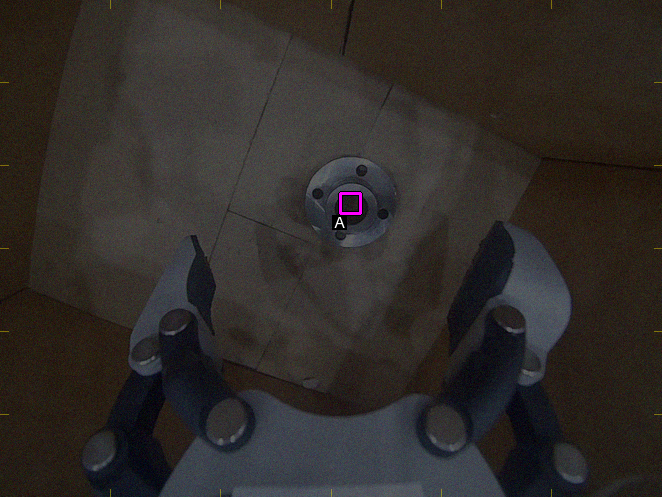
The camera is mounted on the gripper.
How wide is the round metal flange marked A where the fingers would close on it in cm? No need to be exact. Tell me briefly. roughly 5 centimeters
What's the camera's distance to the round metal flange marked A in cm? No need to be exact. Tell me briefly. Roughly 17 centimeters from the viewpoint.
